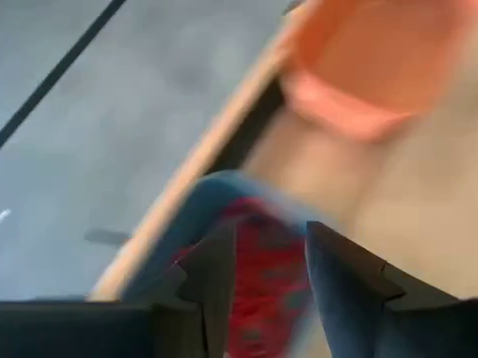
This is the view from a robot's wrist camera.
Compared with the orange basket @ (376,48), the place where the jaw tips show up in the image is lower.
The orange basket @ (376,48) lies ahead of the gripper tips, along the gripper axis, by 194 mm.
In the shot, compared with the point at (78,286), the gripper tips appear higher.
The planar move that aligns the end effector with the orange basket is 99 mm to the right and 69 mm up.
